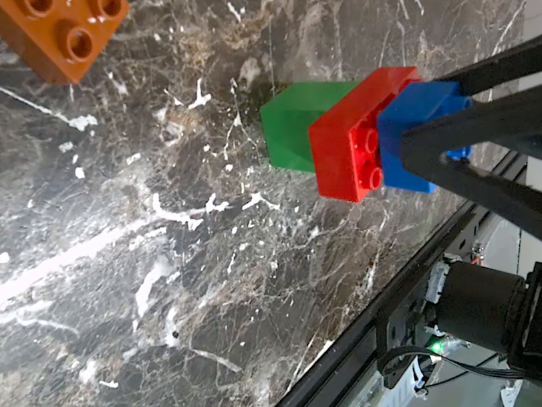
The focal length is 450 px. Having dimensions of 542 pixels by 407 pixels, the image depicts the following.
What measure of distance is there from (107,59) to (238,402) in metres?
0.189

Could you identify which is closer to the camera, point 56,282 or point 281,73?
point 56,282

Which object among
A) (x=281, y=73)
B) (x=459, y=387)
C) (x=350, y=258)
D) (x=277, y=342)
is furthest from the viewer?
(x=459, y=387)

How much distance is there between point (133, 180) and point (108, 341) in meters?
0.063

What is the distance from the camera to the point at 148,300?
19.0 centimetres

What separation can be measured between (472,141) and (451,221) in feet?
1.081

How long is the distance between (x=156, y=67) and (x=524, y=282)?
36.0 cm

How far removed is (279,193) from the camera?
0.254 m

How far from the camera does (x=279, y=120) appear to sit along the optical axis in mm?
224

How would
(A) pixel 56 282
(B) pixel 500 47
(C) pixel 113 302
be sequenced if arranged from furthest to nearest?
(B) pixel 500 47 > (C) pixel 113 302 > (A) pixel 56 282

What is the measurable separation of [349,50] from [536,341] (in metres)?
0.250

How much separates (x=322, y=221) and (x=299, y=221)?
2.6cm

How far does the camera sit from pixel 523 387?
2.821 feet

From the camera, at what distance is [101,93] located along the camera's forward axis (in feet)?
0.513

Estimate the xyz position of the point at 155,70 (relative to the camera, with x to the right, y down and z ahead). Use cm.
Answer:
(-4.7, -5.0, 17.4)

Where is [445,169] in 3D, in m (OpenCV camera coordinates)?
(0.060, -0.012, 0.178)

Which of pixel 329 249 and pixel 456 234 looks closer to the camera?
pixel 329 249

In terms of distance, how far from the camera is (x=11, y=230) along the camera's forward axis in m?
0.137

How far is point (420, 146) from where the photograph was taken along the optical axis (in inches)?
7.04

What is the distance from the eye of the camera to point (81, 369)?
0.555 ft

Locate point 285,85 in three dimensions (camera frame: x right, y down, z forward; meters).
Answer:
(0.005, -0.059, 0.243)

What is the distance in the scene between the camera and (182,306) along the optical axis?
0.209m

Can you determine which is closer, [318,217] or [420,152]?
[420,152]
